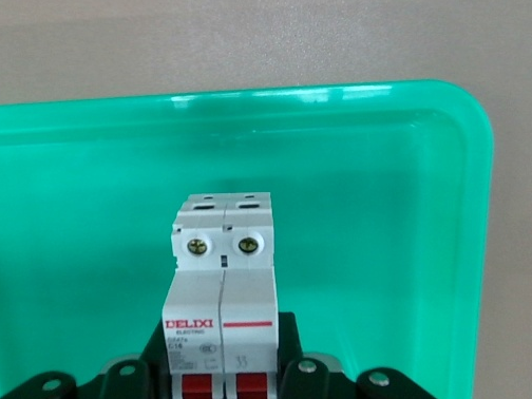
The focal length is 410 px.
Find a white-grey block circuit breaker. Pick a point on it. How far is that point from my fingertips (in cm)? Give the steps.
Where the fingertips would meet: pixel (227, 334), depth ≈ 16.4 cm
White-grey block circuit breaker: pixel (221, 309), depth ≈ 12.8 cm
Forward = object depth - fingertip depth = 12.8 - 16.4 = -3.6 cm
Right of the fingertips ≈ 0.0 cm
Down from the fingertips ≈ -2.1 cm
Straight-line distance = sqrt(forward^2 + right^2 + down^2) = sqrt((-3.6)^2 + 0.0^2 + (-2.1)^2) = 4.2 cm
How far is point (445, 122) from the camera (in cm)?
21.7
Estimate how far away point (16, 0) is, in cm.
22.2
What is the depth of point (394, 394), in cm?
10.2
